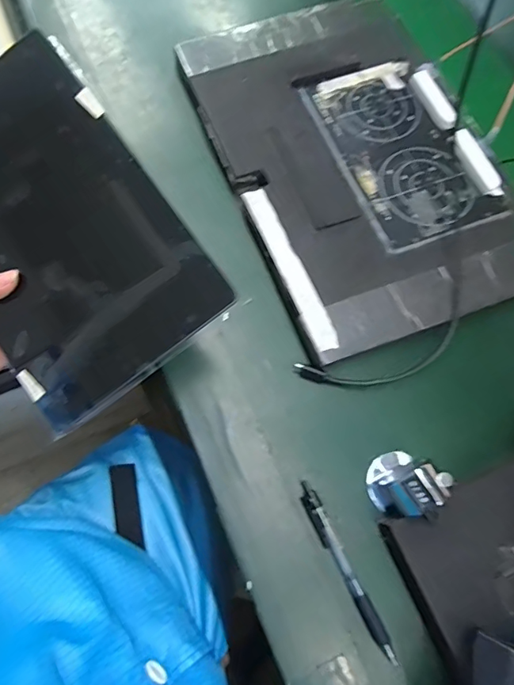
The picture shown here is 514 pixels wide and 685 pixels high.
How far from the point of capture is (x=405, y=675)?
0.378 meters

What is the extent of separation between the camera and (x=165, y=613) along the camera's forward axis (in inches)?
16.78

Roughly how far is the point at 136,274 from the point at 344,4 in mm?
450

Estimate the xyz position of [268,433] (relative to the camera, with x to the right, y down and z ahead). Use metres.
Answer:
(0.009, 0.078, 0.416)

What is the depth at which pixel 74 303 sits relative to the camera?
1.076 feet

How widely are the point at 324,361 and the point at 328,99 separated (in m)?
0.283

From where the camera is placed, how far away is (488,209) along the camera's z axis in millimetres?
468

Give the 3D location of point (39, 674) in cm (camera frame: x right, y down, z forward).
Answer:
(-13.0, 19.7, 27.8)

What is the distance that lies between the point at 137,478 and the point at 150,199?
1.150ft

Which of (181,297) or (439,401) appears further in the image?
(439,401)

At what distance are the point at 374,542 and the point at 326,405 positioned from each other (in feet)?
0.379

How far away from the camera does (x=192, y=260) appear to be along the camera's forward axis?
324 mm

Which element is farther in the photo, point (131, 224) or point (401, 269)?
point (401, 269)

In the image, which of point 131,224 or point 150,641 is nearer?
point 131,224

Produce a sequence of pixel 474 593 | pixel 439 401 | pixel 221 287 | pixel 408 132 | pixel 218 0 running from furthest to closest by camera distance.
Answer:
pixel 218 0 → pixel 408 132 → pixel 439 401 → pixel 474 593 → pixel 221 287

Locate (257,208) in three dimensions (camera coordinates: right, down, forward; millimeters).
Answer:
(-1, -130, 447)

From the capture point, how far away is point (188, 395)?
409 mm

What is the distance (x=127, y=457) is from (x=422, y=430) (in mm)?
336

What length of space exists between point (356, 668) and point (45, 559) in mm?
255

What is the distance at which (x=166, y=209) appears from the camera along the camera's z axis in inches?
12.71

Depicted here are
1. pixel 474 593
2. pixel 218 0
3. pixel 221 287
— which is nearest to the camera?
pixel 221 287

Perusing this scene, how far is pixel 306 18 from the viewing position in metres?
0.521

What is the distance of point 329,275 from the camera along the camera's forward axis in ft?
1.438
